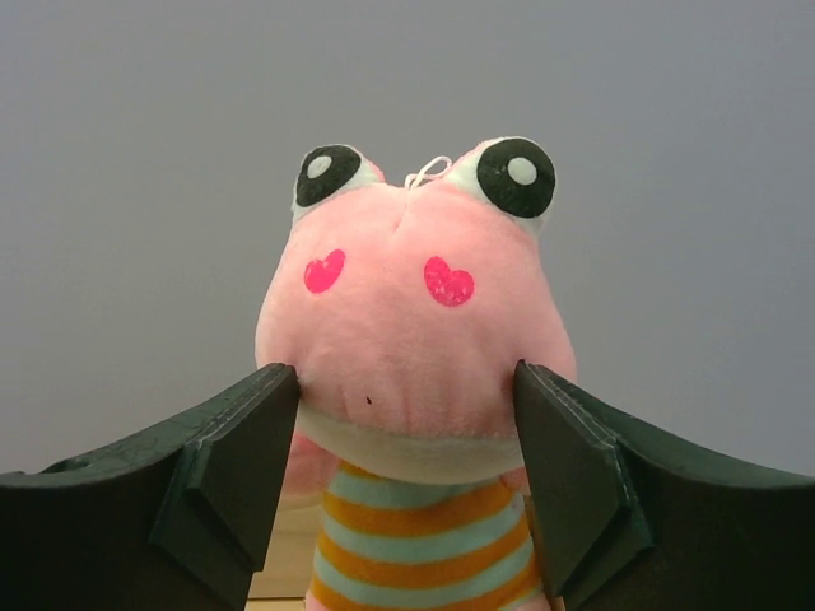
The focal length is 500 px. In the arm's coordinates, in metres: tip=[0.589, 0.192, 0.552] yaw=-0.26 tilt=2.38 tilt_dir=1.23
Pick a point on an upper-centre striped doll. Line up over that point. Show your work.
Upper-centre striped doll: pixel (409, 302)
Going straight down, the gripper lands at: (394, 366)
Offset right in the picture ≈ 0.005 m
Offset up in the picture ≈ -0.012 m (measured in the arm's xy plane; from this camera angle, the point appears above the landing spot)
Picture right, in the arm's axes = (cos(yaw), sin(yaw)) = (cos(-0.26), sin(-0.26)) = (0.966, -0.257)
Picture up, in the arm's axes = (-sin(yaw), cos(yaw)) = (0.257, 0.966)
Move = offset right · picture right + offset up · picture up = 0.005 · (0.966, -0.257) + (-0.012) · (0.257, 0.966) = (0.002, -0.013) m
New position = tip + move = (0.589, 0.192) + (0.002, -0.013) = (0.591, 0.179) m
Distance to move = √(0.002² + (-0.013)²) = 0.013 m
Already lined up (within 0.02 m)? 0.013 < 0.02, so yes
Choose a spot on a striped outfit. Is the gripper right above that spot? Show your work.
Striped outfit: pixel (400, 544)
Going straight down, the gripper lands at: (394, 366)
Offset right in the picture ≈ -0.004 m
Offset up in the picture ≈ 0.018 m (measured in the arm's xy plane; from this camera angle, the point appears below the landing spot)
Picture right, in the arm's axes = (cos(yaw), sin(yaw)) = (cos(-0.26), sin(-0.26)) = (0.966, -0.257)
Picture up, in the arm's axes = (-sin(yaw), cos(yaw)) = (0.257, 0.966)
Move = offset right · picture right + offset up · picture up = -0.004 · (0.966, -0.257) + 0.018 · (0.257, 0.966) = (0.001, 0.018) m
New position = tip + move = (0.589, 0.192) + (0.001, 0.018) = (0.590, 0.210) m
Distance to move = √(0.001² + 0.018²) = 0.018 m
Lined up (within 0.02 m)? 0.018 < 0.02, so yes
